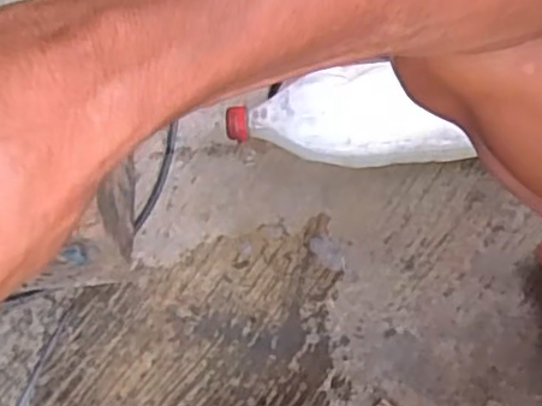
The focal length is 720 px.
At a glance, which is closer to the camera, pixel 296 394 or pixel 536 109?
pixel 536 109

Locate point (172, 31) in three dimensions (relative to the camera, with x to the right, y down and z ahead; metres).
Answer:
(-0.024, -0.042, 0.181)

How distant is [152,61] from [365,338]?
0.465 metres

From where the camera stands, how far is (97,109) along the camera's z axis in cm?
17.7

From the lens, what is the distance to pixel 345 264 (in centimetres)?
63.1

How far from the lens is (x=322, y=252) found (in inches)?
25.05

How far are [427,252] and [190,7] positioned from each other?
484 mm

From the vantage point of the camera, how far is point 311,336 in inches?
23.89

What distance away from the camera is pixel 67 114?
0.174 meters

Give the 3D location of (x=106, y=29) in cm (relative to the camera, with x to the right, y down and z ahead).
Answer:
(-3.9, -4.2, 18.0)

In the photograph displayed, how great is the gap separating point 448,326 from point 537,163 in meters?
0.306

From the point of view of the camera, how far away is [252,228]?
648 mm

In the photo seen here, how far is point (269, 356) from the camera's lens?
604mm

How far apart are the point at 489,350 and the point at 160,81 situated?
1.600 feet

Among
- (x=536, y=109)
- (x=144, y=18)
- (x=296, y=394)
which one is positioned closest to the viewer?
(x=144, y=18)

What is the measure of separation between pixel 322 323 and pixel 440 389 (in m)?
0.111

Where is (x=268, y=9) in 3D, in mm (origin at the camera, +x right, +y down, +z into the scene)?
(0, -51, 190)

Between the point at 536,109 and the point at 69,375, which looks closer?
the point at 536,109

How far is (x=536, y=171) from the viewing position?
0.329 meters

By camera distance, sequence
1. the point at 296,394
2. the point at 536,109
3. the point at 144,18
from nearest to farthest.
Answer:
the point at 144,18 → the point at 536,109 → the point at 296,394

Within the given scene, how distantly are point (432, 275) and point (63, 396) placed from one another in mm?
321

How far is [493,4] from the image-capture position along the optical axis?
0.228m
